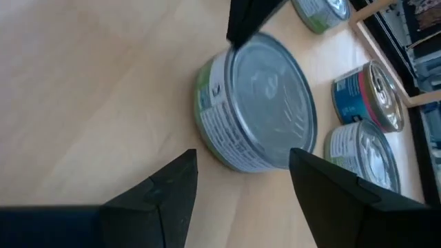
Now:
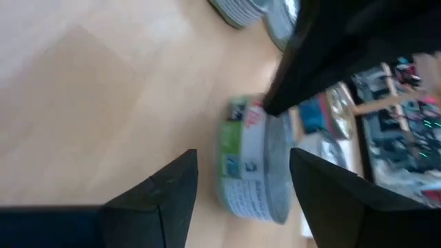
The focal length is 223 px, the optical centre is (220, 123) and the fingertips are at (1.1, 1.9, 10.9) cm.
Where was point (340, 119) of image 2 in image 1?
[386, 107]
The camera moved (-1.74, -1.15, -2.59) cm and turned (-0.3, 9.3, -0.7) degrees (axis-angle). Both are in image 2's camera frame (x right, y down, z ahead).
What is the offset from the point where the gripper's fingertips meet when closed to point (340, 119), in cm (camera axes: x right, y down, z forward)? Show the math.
Match in image 1: (386, 107)
Lens distortion: small
Corrected for the turn = (386, 107) rotated by (0.3, -9.3, 0.7) degrees = (336, 109)
Disparity in y = 109 − 119 = -10 px
Pixels from centre = 109 − 123 = -14 px
Depth = (focal length × move down − pixels from centre × move ahead) ÷ disparity = (223 × (-1.15) − (-14) × (-2.59)) ÷ (-10) = (-256.45 − 36.26) ÷ (-10) = -292.71 ÷ (-10) = 29.3 cm
Right of the camera = (x − centre x) × depth ÷ focal length = (340 − 220) × 29.3 ÷ 223 = 15.8 cm
Down from the camera = (y − centre y) × depth ÷ focal length = (119 − 123) × 29.3 ÷ 223 = -0.5 cm
From the fingertips = (right, down, depth) − fingertips = (15.8, -0.5, 29.3) − (1.1, 1.9, 10.9) = (14.7, -2.4, 18.4) cm
Between the fingers? no
